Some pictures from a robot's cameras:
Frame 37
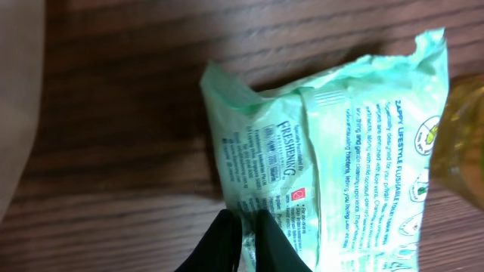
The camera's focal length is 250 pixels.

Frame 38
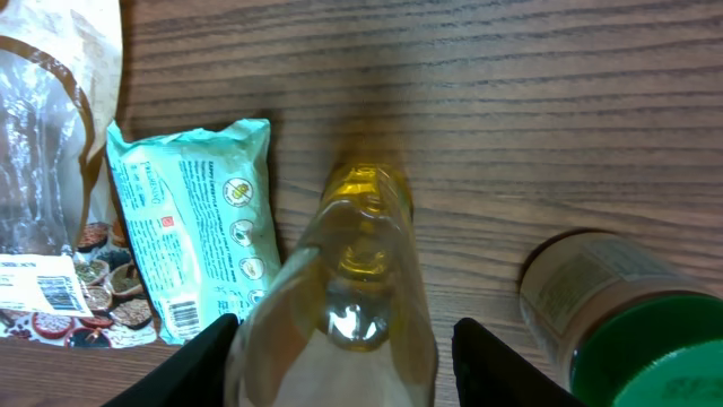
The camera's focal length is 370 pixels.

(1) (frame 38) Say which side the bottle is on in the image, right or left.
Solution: right
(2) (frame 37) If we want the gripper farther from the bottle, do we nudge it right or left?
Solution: left
